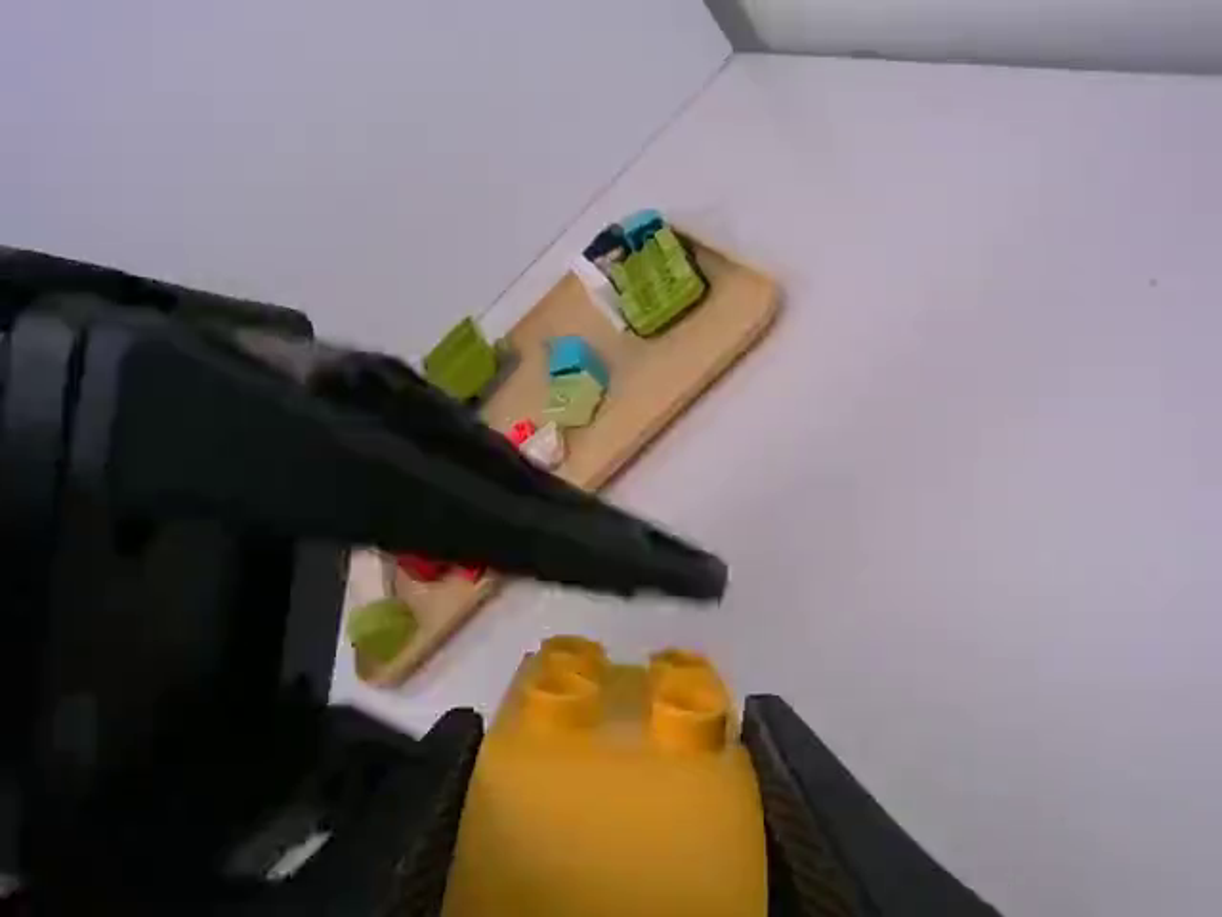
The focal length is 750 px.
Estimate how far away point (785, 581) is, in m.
0.340
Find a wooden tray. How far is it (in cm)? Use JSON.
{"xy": [659, 373], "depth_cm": 49.8}
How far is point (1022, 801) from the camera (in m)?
0.232
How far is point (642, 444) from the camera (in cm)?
46.3
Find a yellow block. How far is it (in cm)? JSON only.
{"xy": [613, 807], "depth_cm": 7.7}
